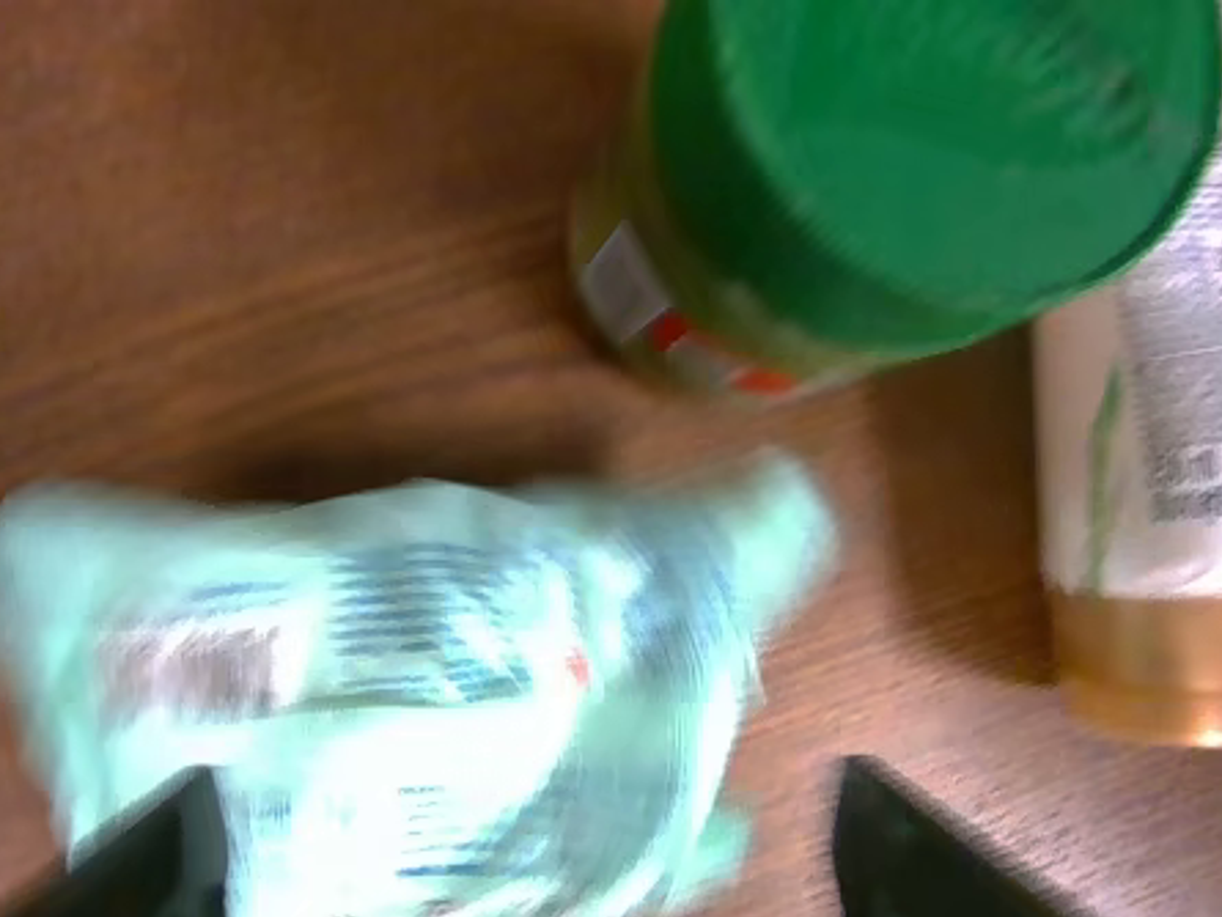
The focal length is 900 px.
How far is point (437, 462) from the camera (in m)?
0.176
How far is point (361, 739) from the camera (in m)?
0.129
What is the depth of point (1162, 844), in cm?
19.6
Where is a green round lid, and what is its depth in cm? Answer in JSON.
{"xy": [932, 155], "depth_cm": 10.3}
